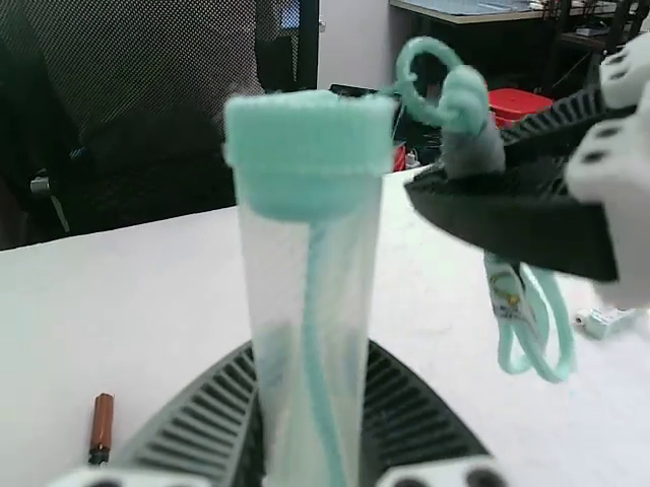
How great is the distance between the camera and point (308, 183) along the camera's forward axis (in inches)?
3.17

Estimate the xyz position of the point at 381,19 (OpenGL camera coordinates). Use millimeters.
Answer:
(269, 1069, -2189)

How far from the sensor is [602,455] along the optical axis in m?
0.263

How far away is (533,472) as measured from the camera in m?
0.255

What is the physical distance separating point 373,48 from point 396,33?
134 mm

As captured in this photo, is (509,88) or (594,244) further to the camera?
(509,88)

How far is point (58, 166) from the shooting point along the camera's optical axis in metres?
0.716

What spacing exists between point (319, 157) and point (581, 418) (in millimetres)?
287

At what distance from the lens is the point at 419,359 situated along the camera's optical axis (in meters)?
0.323

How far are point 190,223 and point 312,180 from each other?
0.412 m

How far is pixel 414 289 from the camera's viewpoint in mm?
386

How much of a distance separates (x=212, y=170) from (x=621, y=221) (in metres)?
0.734

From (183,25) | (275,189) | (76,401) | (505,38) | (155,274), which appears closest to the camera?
(275,189)

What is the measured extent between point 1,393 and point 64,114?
0.505 meters

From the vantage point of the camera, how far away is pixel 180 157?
758 millimetres

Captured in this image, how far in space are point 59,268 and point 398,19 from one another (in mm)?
2192

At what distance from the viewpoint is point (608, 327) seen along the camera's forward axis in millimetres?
338

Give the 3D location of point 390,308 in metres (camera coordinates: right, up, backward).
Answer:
(0.053, -0.051, -0.366)

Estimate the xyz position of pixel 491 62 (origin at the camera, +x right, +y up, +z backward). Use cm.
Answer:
(75.6, 82.9, -209.4)

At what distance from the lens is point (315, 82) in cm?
72.8

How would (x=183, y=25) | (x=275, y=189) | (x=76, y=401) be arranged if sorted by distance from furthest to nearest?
(x=183, y=25)
(x=76, y=401)
(x=275, y=189)

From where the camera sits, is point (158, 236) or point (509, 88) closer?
point (158, 236)

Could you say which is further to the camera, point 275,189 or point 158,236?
point 158,236
